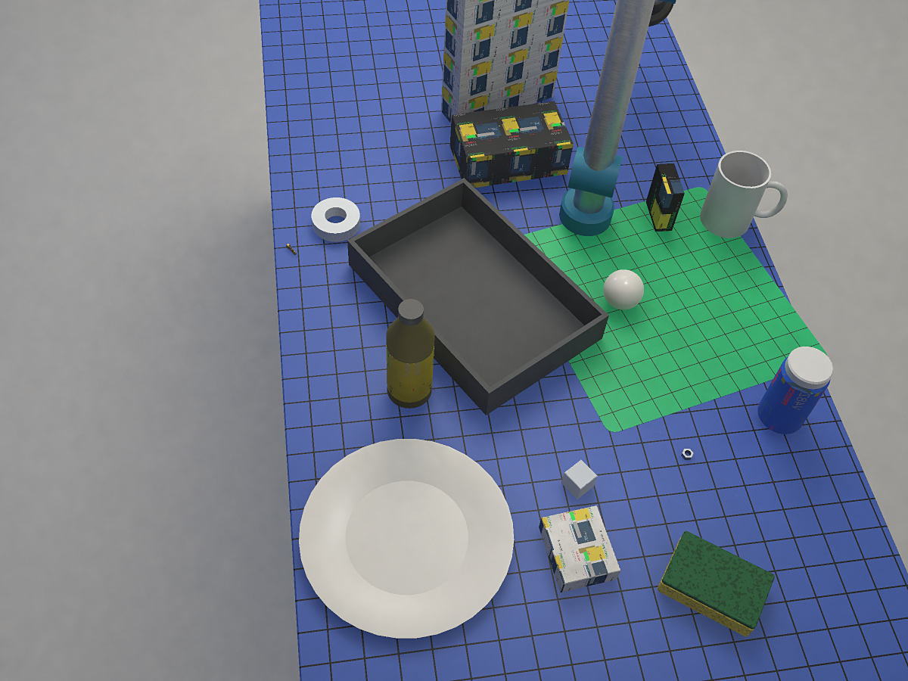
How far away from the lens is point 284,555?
6.510ft

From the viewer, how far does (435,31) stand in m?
1.746

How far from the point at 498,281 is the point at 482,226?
106 millimetres

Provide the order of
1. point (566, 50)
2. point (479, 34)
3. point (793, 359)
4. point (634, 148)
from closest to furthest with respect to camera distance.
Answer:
1. point (793, 359)
2. point (479, 34)
3. point (634, 148)
4. point (566, 50)

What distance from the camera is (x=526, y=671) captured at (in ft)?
3.614

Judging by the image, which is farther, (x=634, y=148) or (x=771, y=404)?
(x=634, y=148)

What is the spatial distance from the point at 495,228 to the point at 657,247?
0.246 metres

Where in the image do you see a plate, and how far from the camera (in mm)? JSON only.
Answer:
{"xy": [406, 538], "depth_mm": 1183}

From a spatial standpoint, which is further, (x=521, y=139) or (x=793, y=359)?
(x=521, y=139)

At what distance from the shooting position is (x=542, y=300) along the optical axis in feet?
4.601

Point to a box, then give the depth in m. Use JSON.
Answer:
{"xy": [511, 144], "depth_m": 1.493}

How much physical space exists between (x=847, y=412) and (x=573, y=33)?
1102 mm

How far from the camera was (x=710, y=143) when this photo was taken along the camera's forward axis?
5.290ft

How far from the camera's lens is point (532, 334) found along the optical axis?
1368 mm

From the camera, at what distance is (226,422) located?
2155 mm

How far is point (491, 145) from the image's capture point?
4.887ft

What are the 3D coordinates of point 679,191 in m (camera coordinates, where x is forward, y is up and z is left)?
(1.430, 0.217, -0.327)

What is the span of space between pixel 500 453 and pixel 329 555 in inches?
10.00

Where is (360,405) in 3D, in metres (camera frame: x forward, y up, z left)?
(1.292, -0.085, 0.123)
